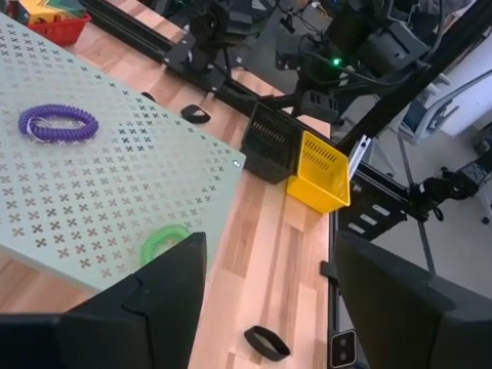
Input: what's the in-plane offset to the black loop clip near 275,353 from the tool tip's line
Options: right: 0.027m and up: 0.267m | left: 0.027m and down: 0.267m | left: 0.027m and up: 0.267m | right: 0.027m and down: 0.267m
Output: right: 0.027m and down: 0.267m
Input: Determine if the end effector, advanced 0.1m along its pointing direction, would still be short of the black loop clip near 275,353.
Options: Yes | No
Output: Yes
Input: I need to point straight at the purple coil. How much left/right, how much up/down?
Options: left: 0.183m and down: 0.020m | right: 0.183m and up: 0.020m | left: 0.183m and up: 0.020m | right: 0.183m and down: 0.020m
Output: left: 0.183m and up: 0.020m
Input: How far forward must the end effector still travel before its fingertips come level with the purple coil?
Options: 0.097m | 0.050m | 0.190m | 0.371m
Output: 0.190m
